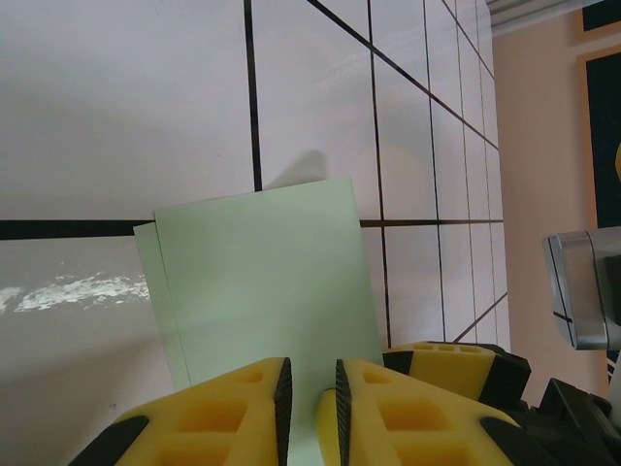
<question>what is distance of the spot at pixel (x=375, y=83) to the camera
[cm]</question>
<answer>21.9</answer>
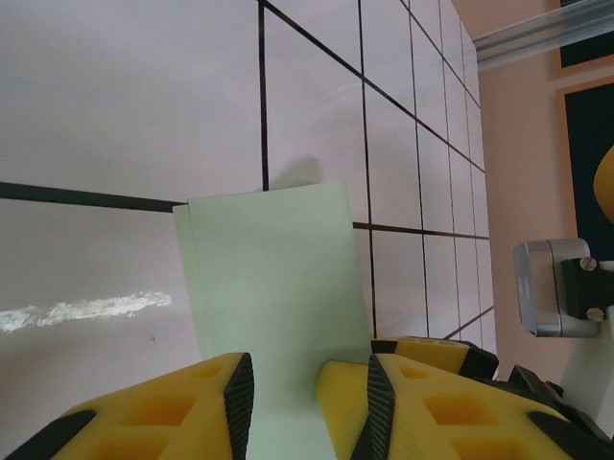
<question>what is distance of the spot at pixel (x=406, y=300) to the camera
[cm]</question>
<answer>28.7</answer>
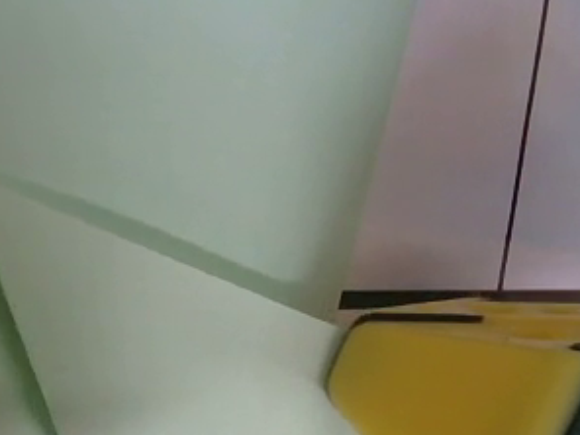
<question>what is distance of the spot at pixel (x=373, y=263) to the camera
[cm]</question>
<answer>17.2</answer>
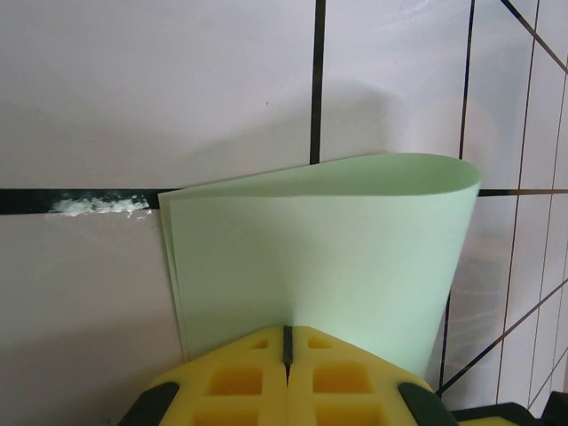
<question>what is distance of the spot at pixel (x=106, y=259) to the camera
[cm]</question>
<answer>6.4</answer>
